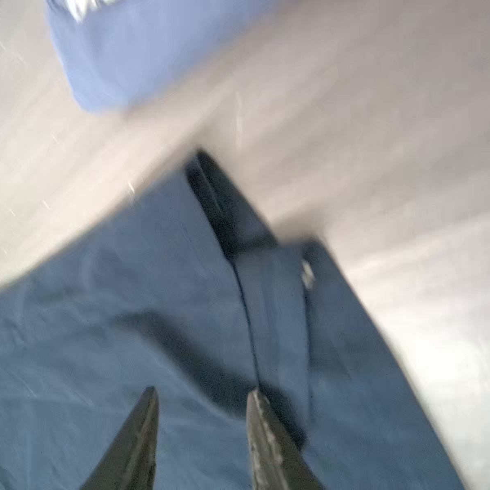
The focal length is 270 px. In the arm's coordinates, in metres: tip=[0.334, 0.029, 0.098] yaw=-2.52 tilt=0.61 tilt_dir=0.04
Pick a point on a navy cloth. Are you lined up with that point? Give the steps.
Navy cloth: at (174, 301)
Going straight down, the gripper lands at: (271, 315)
Gap right in the picture ≈ -0.071 m
Gap up in the picture ≈ -0.003 m
Picture right, in the arm's axes = (cos(yaw), sin(yaw)) = (cos(-2.52), sin(-2.52)) = (-0.813, -0.582)
Picture up, in the arm's axes = (-sin(yaw), cos(yaw)) = (0.582, -0.813)
Move = gap right × picture right + gap up × picture up = -0.071 × (-0.813, -0.582) + (-0.003) × (0.582, -0.813) = (0.056, 0.044) m
New position = tip + move = (0.334, 0.029) + (0.056, 0.044) = (0.390, 0.073) m
Distance to move = √(0.056² + 0.044²) = 0.071 m
Lined up (within 0.02 m)? 0.071 ≥ 0.02, so no
